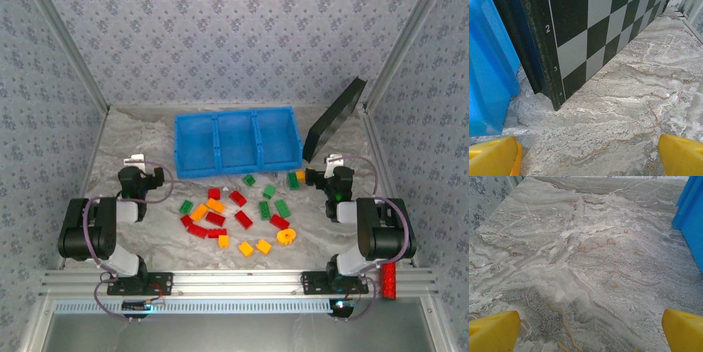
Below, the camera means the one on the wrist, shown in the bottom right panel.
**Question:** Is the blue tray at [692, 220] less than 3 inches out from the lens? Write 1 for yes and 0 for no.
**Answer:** 0

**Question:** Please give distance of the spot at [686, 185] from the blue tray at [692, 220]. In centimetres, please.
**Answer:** roughly 4.4 centimetres

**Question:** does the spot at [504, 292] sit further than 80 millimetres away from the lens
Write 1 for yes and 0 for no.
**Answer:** 1

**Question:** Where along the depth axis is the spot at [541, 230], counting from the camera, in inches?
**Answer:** The camera is 9.4 inches from the spot at [541, 230].

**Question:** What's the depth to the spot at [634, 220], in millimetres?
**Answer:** It's roughly 245 millimetres from the lens.

